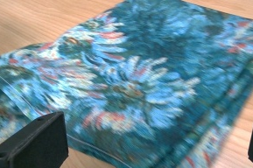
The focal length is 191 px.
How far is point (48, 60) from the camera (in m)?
0.18
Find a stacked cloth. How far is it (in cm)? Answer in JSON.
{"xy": [139, 87], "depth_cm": 16.9}
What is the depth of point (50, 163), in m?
0.07
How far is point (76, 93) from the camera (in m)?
0.16
